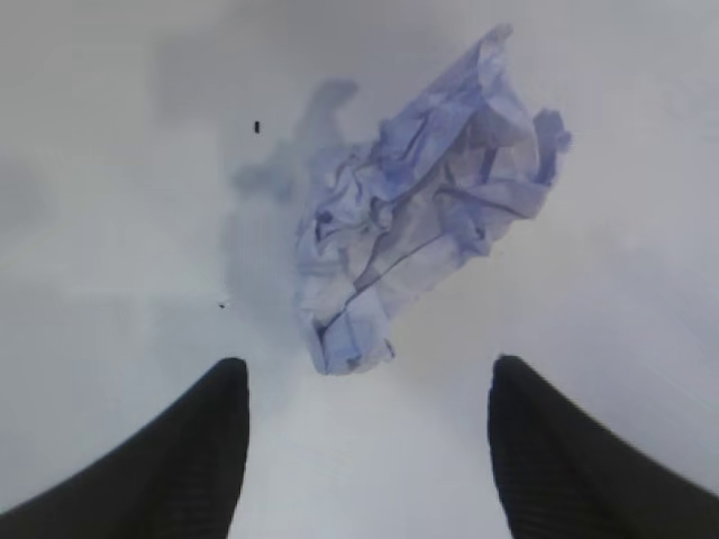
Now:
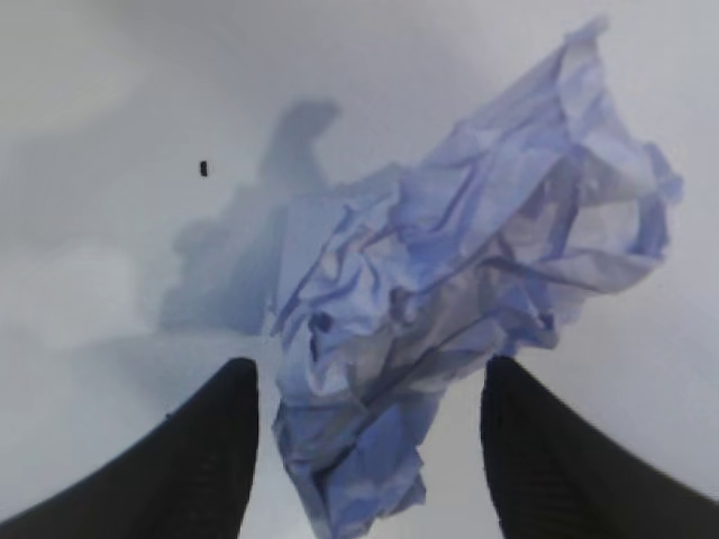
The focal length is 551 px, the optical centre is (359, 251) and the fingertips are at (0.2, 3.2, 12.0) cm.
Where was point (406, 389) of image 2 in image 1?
[383, 280]
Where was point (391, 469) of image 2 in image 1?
[368, 331]
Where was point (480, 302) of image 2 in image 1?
[439, 222]
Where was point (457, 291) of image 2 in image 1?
[420, 209]
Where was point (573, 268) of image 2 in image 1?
[494, 192]
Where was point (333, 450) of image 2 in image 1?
[330, 312]
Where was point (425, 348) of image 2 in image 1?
[399, 253]
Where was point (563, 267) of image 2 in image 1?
[487, 191]
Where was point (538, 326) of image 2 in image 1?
[475, 236]
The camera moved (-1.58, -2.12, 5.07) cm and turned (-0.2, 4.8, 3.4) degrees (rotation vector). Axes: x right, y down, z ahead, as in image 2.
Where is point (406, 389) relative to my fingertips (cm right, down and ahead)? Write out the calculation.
Same point in image 1: (383, 280)
Lens distortion: small
Without the rotation = (383, 280) rotated by (0.2, -4.8, -3.4) degrees = (338, 278)
Disparity in y = 278 - 389 = -111 px
Pixels from centre = 278 - 251 = 27 px
Depth = (focal length · move down - pixels from centre · move ahead) / disparity = (551 · (-2.12) - 27 · 5.07) / (-111) = (-1168.12 - 136.89) / (-111) = -1305.01 / (-111) = 11.8 cm
Right of the camera = (x - centre x) · depth / focal length = (406 - 359) · 11.8 / 551 = 1.0 cm
Down from the camera = (y - centre y) · depth / focal length = (389 - 251) · 11.8 / 551 = 3.0 cm
Offset = (right, down, depth) - fingertips = (1.0, 3.0, 11.8) - (0.2, 3.2, 12.0) = (0.8, -0.2, -0.2) cm
Between the fingers? yes
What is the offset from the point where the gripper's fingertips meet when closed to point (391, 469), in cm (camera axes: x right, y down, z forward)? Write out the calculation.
Same point in image 1: (368, 331)
Lens distortion: small
Without the rotation = (368, 331) rotated by (0.2, -4.8, -3.4) degrees = (327, 330)
Disparity in y = 330 - 469 = -139 px
Pixels from centre = 330 - 251 = 79 px
Depth = (focal length · move down - pixels from centre · move ahead) / disparity = (551 · (-2.12) - 79 · 5.07) / (-139) = (-1168.12 - 400.53) / (-139) = -1568.65 / (-139) = 11.3 cm
Right of the camera = (x - centre x) · depth / focal length = (391 - 359) · 11.3 / 551 = 0.7 cm
Down from the camera = (y - centre y) · depth / focal length = (469 - 251) · 11.3 / 551 = 4.5 cm
Offset = (right, down, depth) - fingertips = (0.7, 4.5, 11.3) - (0.2, 3.2, 12.0) = (0.5, 1.3, -0.7) cm
Between the fingers? yes
